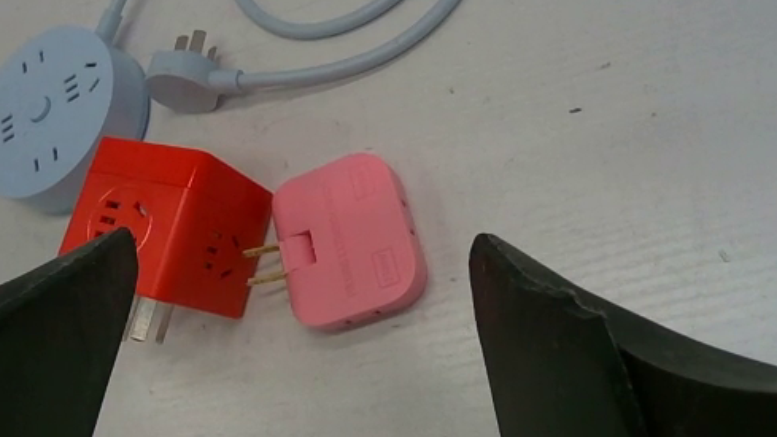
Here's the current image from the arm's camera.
How far to the left or right of where the gripper is pointing is the red adapter at [191, 210] (cm)? Reply in plain English.
=> I'd say 4.5 centimetres left.
Operator question: is the pink adapter at [353, 264] to the gripper's left in this view?
=> No
